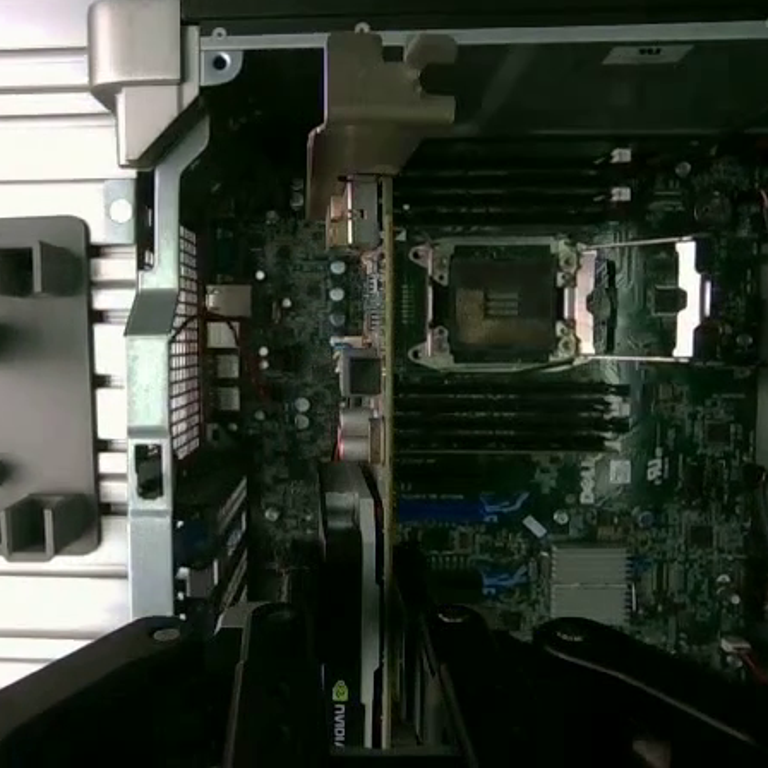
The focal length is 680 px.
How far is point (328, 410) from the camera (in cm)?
39.0
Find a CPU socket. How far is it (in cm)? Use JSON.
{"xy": [501, 295], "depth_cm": 38.0}
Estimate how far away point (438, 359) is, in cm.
38.4
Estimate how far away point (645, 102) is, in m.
0.321
